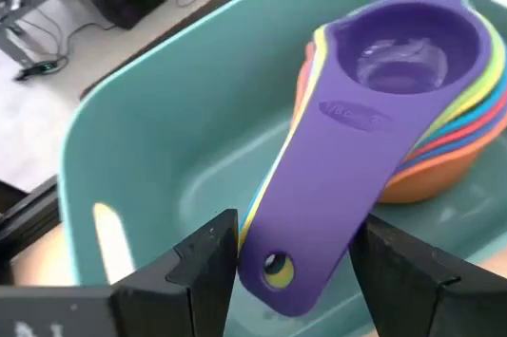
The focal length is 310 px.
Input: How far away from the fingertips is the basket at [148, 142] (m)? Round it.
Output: 0.12
